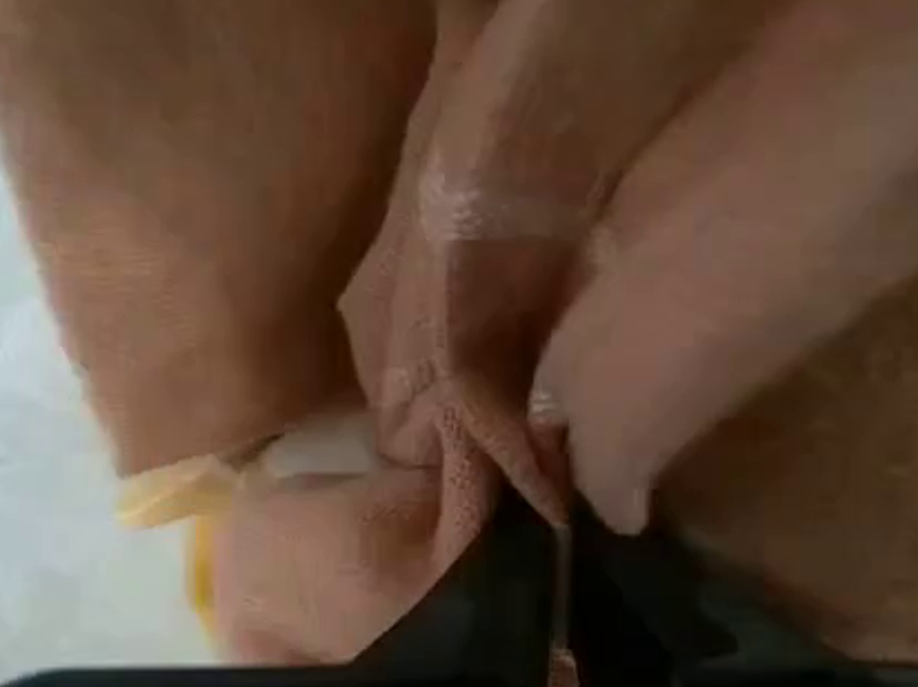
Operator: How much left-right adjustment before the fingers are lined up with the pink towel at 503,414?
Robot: 0.9 centimetres left.
